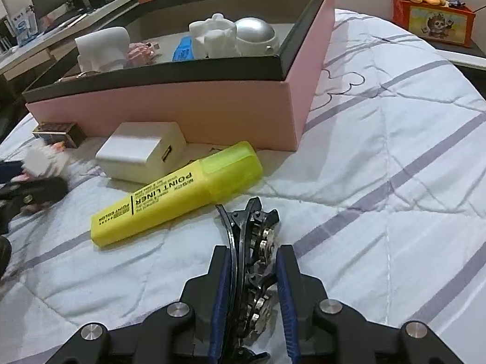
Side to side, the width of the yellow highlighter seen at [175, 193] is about 2.4 centimetres.
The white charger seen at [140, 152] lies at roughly 16.2 centimetres from the camera.
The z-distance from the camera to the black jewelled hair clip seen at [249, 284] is 10.6 centimetres.
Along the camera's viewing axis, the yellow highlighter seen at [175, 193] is 14.2 centimetres out.
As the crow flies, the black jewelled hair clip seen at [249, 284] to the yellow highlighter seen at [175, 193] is 6.2 centimetres.
